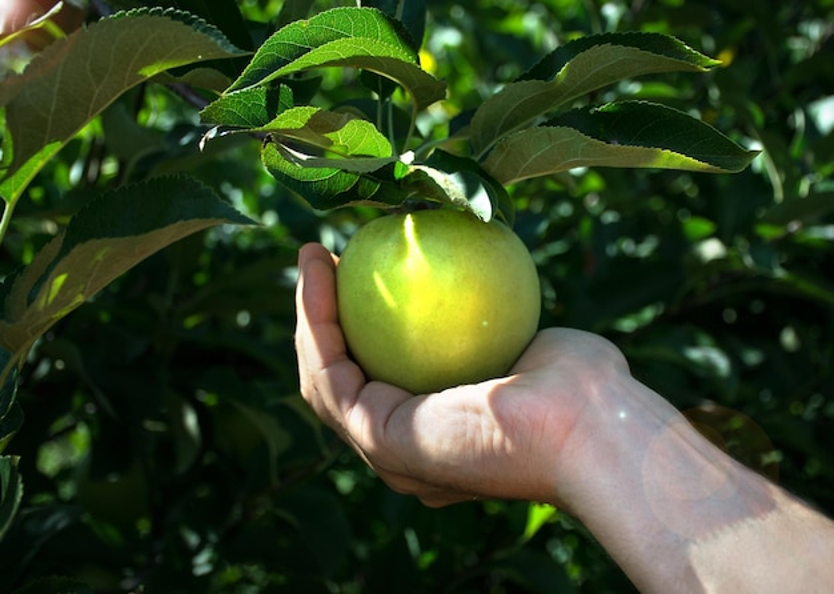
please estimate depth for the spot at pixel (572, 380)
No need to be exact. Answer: 588 millimeters
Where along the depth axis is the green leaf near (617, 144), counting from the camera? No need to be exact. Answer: 542 millimeters
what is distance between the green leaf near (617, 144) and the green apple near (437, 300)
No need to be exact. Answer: 90 millimeters
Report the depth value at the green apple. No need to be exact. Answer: 564 millimeters
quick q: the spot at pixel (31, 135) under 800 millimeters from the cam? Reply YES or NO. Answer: YES
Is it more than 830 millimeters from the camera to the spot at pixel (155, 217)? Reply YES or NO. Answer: NO
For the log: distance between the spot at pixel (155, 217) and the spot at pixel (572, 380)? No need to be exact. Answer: 176 millimeters
